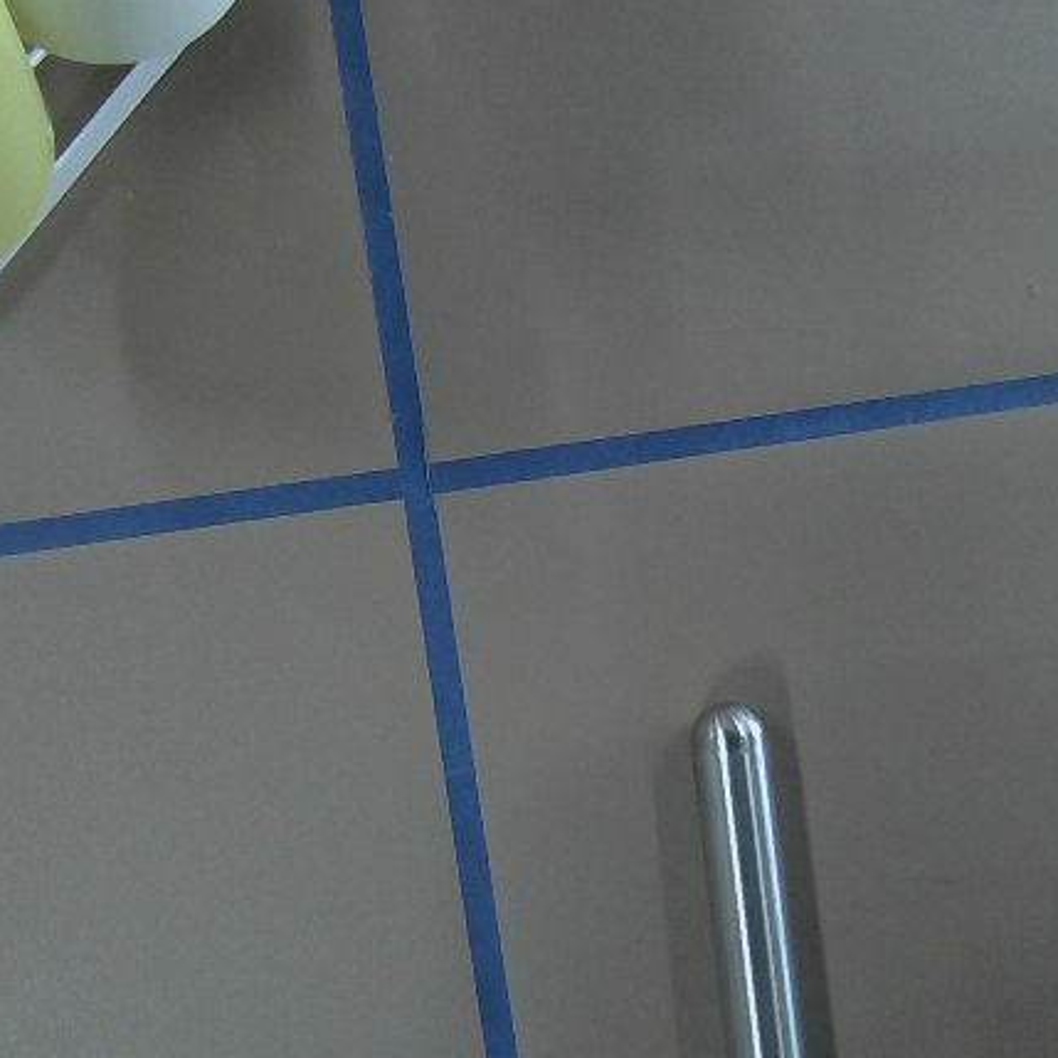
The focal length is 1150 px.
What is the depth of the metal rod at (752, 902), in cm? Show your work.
True size ≈ 2.2 cm
Edges: (714, 907), (785, 898)
Apparent size = sqrt((785 - 714)^2 + (907 - 898)^2) = 72 px
Distance = focal length * true size / apparent size = 1150 * 2.2 / 72 = 35.1 cm
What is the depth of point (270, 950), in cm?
35.9
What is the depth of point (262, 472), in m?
0.357
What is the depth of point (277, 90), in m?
0.355
